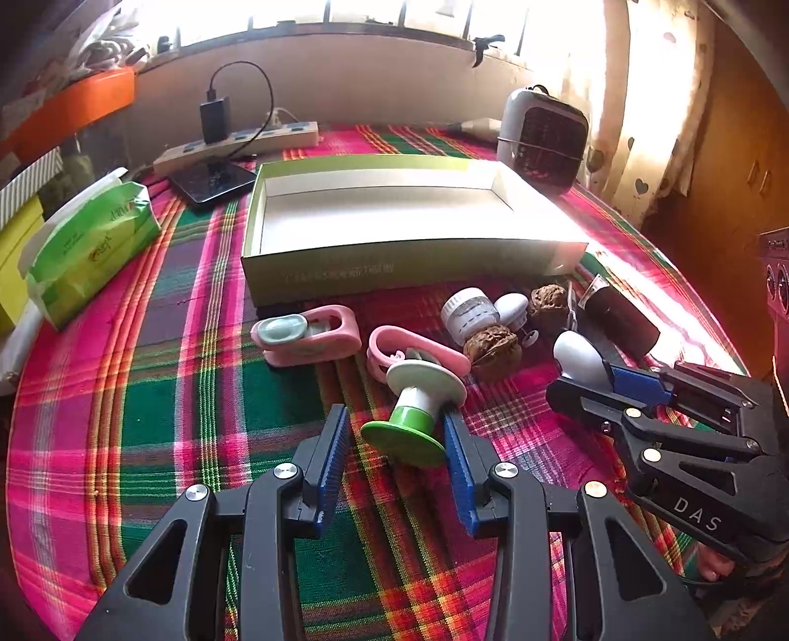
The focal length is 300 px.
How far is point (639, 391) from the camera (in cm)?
11.7
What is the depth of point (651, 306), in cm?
21.8
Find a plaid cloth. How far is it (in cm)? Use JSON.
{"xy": [154, 395], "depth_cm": 11.9}
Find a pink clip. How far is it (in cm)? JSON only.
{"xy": [297, 339], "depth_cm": 12.7}
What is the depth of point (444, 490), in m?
0.112
